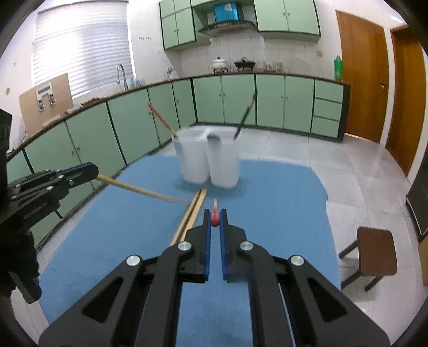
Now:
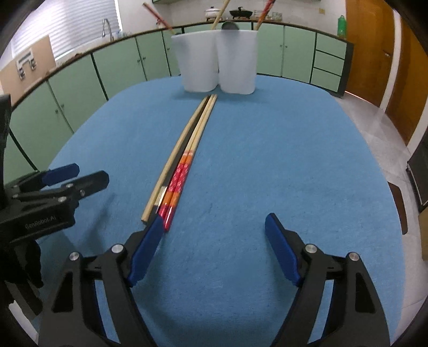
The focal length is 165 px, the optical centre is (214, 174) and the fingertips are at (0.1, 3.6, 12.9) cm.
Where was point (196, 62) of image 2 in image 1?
[191, 161]
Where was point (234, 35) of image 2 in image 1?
[219, 145]
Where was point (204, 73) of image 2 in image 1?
[197, 170]
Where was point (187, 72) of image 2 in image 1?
[184, 167]
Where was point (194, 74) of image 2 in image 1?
[190, 170]
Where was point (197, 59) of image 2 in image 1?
[192, 160]
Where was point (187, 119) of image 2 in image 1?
[183, 213]
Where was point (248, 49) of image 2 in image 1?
[230, 155]
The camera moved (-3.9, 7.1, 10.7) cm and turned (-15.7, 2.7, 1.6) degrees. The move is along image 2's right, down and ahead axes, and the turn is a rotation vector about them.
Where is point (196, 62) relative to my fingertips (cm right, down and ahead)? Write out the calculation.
Same point in image 1: (191, 161)
Lens distortion: too large to triangulate
Depth ~ 23.6 cm
Right of the camera ~ -3.2 cm
Down from the camera ~ -19.6 cm
From the fingertips = (right, down, depth) - fingertips = (-3.2, -19.6, 23.6) - (0.1, 3.6, 12.9) = (-3.3, -23.2, 10.7) cm
Would closing now pinch that exact spot? no
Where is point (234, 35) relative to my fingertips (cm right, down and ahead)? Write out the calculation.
Same point in image 1: (219, 145)
Lens distortion: too large to triangulate
Depth ~ 17.9 cm
Right of the camera ~ 3.0 cm
Down from the camera ~ -21.1 cm
From the fingertips = (right, down, depth) - fingertips = (3.0, -21.1, 17.9) - (0.1, 3.6, 12.9) = (2.9, -24.7, 5.0) cm
Would closing now pinch that exact spot? no
